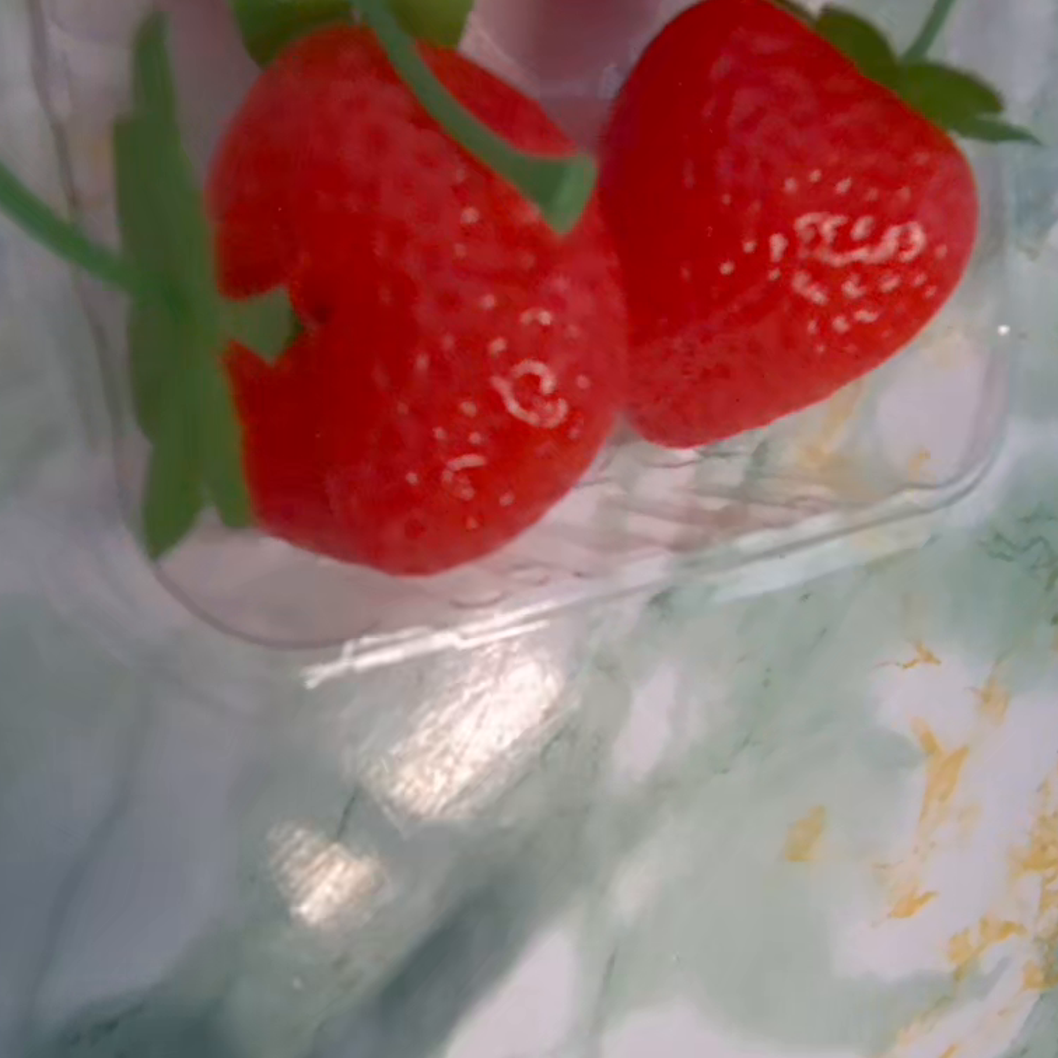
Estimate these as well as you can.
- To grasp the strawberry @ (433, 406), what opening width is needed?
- Approximately 2.6 centimeters.
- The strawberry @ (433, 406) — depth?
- Approximately 7.4 centimeters.
